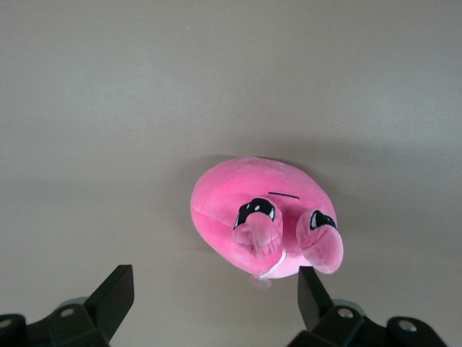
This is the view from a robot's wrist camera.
On a crowded shelf, which would be harder to squeeze into a gap, the pink toy or the ear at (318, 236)? the pink toy
Is the statement that the pink toy outsizes the ear in real life untrue? no
Would pulling the ear to the right bring it closer to the centre of the photo? no
